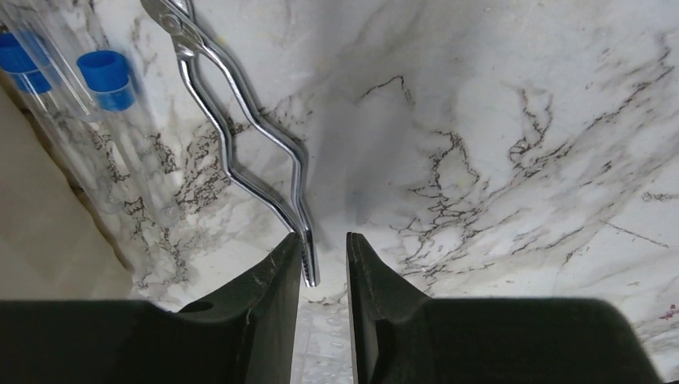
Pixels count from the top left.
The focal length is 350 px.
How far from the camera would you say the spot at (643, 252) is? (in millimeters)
139 mm.
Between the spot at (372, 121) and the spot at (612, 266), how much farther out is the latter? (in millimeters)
31 mm.
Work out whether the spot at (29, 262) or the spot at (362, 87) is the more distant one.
The spot at (29, 262).
